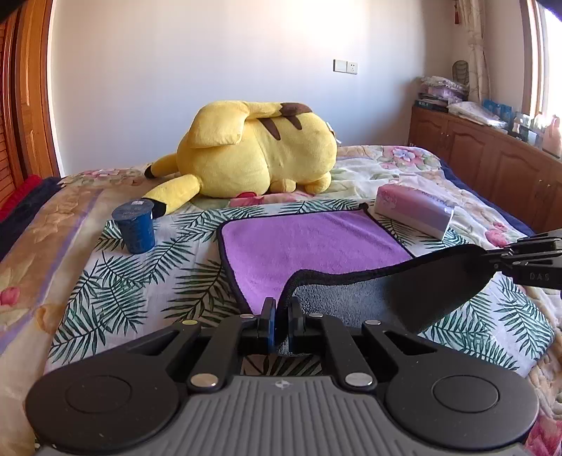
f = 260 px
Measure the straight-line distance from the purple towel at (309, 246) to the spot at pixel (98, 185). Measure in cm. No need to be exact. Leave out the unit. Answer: 60
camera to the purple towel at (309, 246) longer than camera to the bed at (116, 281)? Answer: yes
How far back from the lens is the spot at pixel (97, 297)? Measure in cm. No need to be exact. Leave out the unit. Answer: 27
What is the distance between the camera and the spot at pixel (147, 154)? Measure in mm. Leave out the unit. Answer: 1355
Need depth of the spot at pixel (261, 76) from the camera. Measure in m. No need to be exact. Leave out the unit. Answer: 1.28
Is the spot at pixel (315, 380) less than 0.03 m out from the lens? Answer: no
